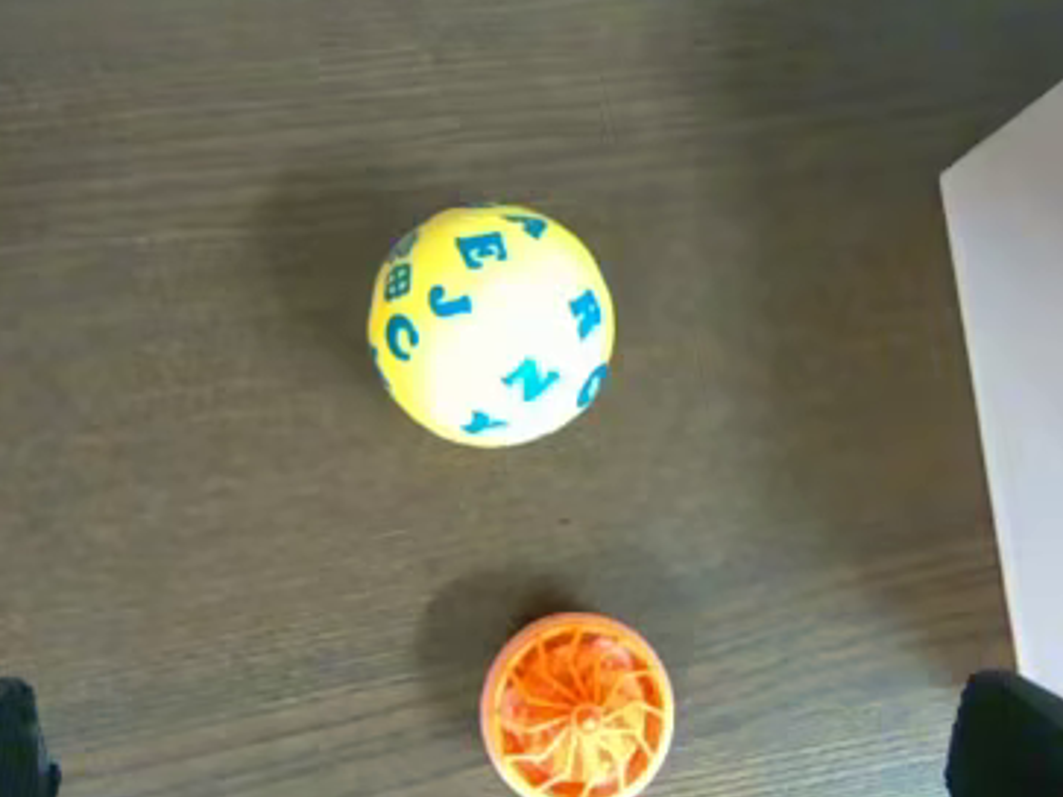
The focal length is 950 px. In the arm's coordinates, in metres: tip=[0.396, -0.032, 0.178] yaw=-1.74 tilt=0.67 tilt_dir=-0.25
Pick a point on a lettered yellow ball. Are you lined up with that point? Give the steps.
Lettered yellow ball: at (490, 303)
Going straight down, the gripper lands at: (465, 643)
Offset right in the picture ≈ 0.003 m
Offset up in the picture ≈ 0.084 m
Picture right, in the arm's axes = (cos(yaw), sin(yaw)) = (cos(-1.74), sin(-1.74)) = (-0.168, -0.986)
Picture up, in the arm's axes = (-sin(yaw), cos(yaw)) = (0.986, -0.168)
Move = offset right * picture right + offset up * picture up = 0.003 * (-0.168, -0.986) + 0.084 * (0.986, -0.168) = (0.082, -0.017) m
Goal = tip + move = (0.396, -0.032) + (0.082, -0.017) = (0.478, -0.049) m
Length of the move = sqrt(0.082^2 + (-0.017)^2) = 0.084 m
Lined up (within 0.02 m)? 0.084 >= 0.02, so no
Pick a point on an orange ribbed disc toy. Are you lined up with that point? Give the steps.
Orange ribbed disc toy: at (575, 695)
Going straight down, the gripper lands at: (465, 643)
Offset right in the picture ≈ 0.028 m
Offset up in the picture ≈ -0.011 m
Picture right, in the arm's axes = (cos(yaw), sin(yaw)) = (cos(-1.74), sin(-1.74)) = (-0.168, -0.986)
Picture up, in the arm's axes = (-sin(yaw), cos(yaw)) = (0.986, -0.168)
Move = offset right * picture right + offset up * picture up = 0.028 * (-0.168, -0.986) + (-0.011) * (0.986, -0.168) = (-0.016, -0.026) m
Goal = tip + move = (0.396, -0.032) + (-0.016, -0.026) = (0.380, -0.058) m
Length of the move = sqrt((-0.016)^2 + (-0.026)^2) = 0.031 m
Lined up (within 0.02 m)? 0.031 >= 0.02, so no
